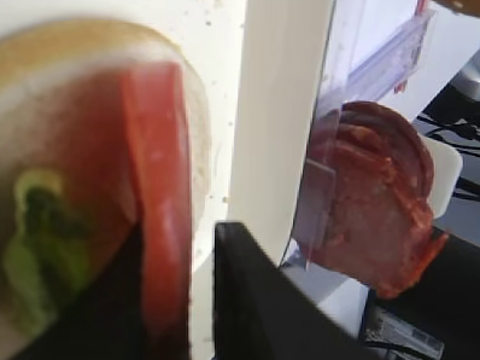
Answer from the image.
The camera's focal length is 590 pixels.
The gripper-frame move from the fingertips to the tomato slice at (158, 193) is 0.2 inches to the left, 1.0 inches up and 0.6 inches back.
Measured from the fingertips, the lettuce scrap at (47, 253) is 1.1 inches away.
